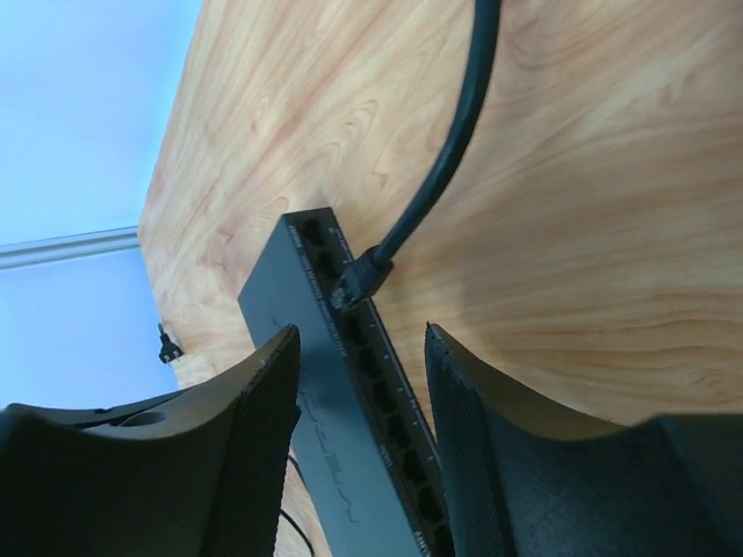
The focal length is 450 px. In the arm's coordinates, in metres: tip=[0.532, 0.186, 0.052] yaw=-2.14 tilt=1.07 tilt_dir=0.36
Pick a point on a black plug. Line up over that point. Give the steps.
Black plug: pixel (362, 277)
Where the gripper would land: (434, 316)
Gap right in the image ~ -0.017 m
Gap up in the image ~ 0.014 m
Image right, in the arm's axes = (cos(yaw), sin(yaw)) = (cos(-2.14), sin(-2.14)) = (-0.539, -0.842)
Image up, in the arm's axes = (-sin(yaw), cos(yaw)) = (0.842, -0.539)
Move = gap right * image right + gap up * image up = -0.017 * (-0.539, -0.842) + 0.014 * (0.842, -0.539) = (0.021, 0.007) m
Target = tip + move = (0.532, 0.186) + (0.021, 0.007) = (0.553, 0.193) m
Length of the move = sqrt(0.021**2 + 0.007**2) = 0.022 m
Lined up already (within 0.02 m)? 0.022 >= 0.02, so no
